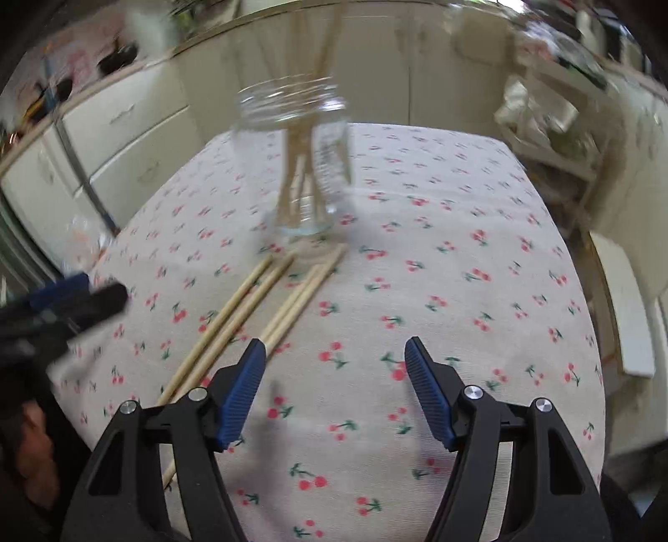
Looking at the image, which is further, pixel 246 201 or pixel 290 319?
pixel 246 201

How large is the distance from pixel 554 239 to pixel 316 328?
0.756 ft

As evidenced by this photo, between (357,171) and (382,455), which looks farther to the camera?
(357,171)

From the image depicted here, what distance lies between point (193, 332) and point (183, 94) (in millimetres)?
1442

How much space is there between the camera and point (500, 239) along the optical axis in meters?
0.183

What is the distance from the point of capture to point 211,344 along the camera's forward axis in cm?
15.2

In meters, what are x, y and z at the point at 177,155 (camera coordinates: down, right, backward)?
(-0.653, -0.835, -1.050)

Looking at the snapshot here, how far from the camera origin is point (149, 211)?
0.266 m

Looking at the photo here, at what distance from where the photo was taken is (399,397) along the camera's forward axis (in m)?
0.122

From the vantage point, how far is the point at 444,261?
17.6cm

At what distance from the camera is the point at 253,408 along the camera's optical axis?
12.4 centimetres

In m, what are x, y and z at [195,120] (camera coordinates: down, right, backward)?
(-0.882, -0.775, -1.062)

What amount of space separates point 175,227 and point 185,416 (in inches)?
9.34

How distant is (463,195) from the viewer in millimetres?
223

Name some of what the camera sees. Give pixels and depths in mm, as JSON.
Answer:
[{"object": "jar", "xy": [304, 166], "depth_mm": 156}]

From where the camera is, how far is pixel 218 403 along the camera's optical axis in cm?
7.1

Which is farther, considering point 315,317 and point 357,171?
point 357,171

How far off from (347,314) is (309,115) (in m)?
0.125
